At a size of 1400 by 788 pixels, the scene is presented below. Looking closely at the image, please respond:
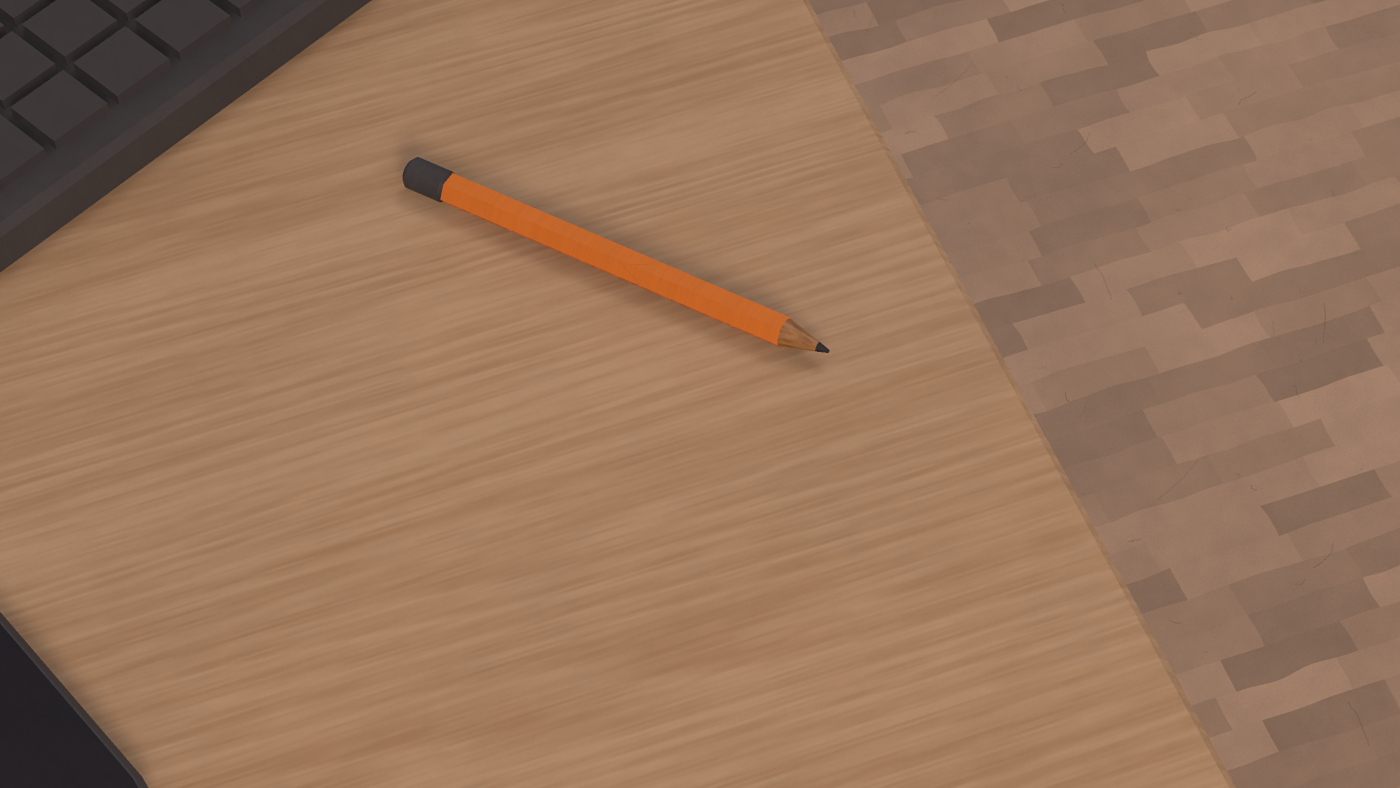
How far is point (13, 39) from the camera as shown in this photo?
79.5 cm

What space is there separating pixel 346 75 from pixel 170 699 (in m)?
0.179

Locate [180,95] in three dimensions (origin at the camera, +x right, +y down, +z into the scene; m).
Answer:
(-0.122, -0.070, 0.787)

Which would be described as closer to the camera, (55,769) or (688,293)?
(55,769)

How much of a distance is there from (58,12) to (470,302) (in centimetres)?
12.8

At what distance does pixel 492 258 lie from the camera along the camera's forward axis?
771mm

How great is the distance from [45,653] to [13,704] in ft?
0.066

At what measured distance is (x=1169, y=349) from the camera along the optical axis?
151.7 centimetres

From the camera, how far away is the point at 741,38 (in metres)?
0.811

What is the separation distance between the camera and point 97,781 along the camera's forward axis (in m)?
0.678

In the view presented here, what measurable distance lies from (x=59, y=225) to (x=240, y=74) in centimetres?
5.7

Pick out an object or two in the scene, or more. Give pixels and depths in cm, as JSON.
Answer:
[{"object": "pencil", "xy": [607, 256], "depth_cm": 76.1}]

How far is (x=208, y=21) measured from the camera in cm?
79.7

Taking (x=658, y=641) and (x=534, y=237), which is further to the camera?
(x=534, y=237)

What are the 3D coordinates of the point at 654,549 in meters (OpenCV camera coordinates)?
(-0.010, 0.033, 0.719)

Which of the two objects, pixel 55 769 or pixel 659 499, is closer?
pixel 55 769

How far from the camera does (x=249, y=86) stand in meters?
0.803

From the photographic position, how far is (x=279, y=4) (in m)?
0.804
